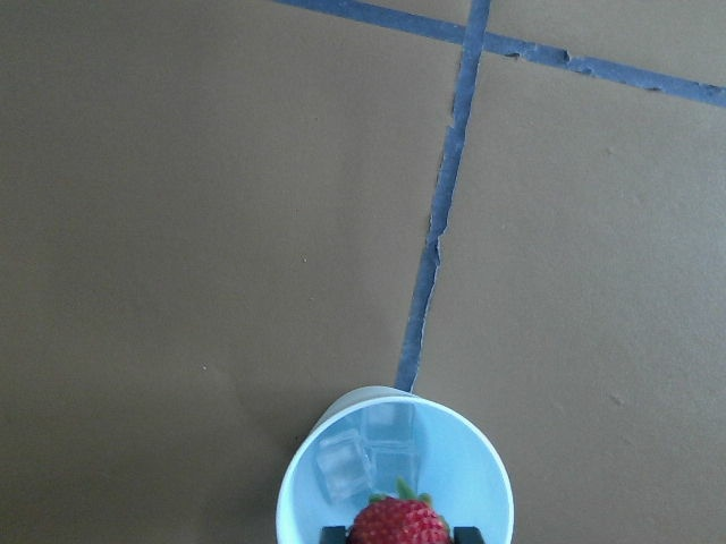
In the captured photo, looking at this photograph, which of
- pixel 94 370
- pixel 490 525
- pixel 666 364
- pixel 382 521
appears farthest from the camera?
pixel 666 364

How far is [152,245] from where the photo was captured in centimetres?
24.9

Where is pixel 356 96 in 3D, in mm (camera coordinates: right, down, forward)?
(-3, -87, 259)

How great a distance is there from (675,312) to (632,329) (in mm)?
25

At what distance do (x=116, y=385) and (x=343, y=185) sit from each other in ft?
0.467

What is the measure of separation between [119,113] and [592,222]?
23.7cm

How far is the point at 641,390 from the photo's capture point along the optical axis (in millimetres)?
265

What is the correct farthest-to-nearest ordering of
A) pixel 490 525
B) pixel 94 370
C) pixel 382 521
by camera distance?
pixel 94 370 → pixel 490 525 → pixel 382 521

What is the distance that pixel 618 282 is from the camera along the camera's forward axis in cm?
26.6

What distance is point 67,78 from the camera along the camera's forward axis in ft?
0.815

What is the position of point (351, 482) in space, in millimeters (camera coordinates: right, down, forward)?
(-6, 96, 244)

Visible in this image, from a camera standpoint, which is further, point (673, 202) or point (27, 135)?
point (673, 202)

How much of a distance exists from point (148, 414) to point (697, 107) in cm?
31.4

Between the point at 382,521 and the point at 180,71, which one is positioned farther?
the point at 180,71

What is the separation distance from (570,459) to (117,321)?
228 mm

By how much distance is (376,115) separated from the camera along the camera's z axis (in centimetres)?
25.9

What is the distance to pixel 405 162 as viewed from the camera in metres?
0.259

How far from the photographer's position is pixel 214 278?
0.822 feet

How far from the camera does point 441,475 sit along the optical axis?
23.3 centimetres

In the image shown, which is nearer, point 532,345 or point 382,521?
point 382,521

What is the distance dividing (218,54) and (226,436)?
0.599 feet

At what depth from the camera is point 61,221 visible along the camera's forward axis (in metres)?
0.246

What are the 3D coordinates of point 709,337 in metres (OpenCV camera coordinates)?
(0.177, 0.032, 0.268)
